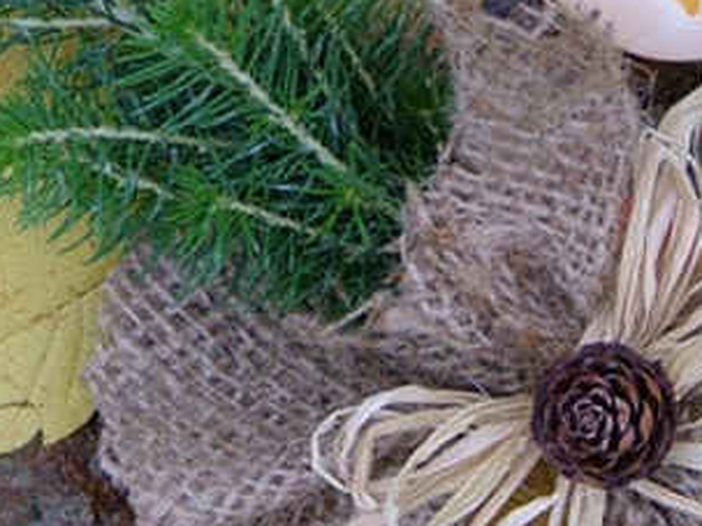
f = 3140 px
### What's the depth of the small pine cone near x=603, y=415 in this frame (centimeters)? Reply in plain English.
Along the camera's viewing axis, the small pine cone near x=603, y=415 is 44.5 centimeters out.

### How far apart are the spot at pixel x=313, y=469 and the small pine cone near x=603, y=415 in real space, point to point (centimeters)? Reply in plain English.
The spot at pixel x=313, y=469 and the small pine cone near x=603, y=415 sit about 4.3 centimeters from each other.

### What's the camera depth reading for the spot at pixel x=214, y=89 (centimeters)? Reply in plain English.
Measured from the camera, the spot at pixel x=214, y=89 is 45.3 centimeters away.

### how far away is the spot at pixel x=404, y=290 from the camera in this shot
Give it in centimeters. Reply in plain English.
In this image, the depth of the spot at pixel x=404, y=290 is roughly 44.5 centimeters.

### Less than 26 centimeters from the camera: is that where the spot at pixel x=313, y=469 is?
No.

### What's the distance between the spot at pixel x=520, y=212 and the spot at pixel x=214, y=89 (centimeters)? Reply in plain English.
In the real scene, the spot at pixel x=520, y=212 and the spot at pixel x=214, y=89 are separated by 4.7 centimeters, point to point.

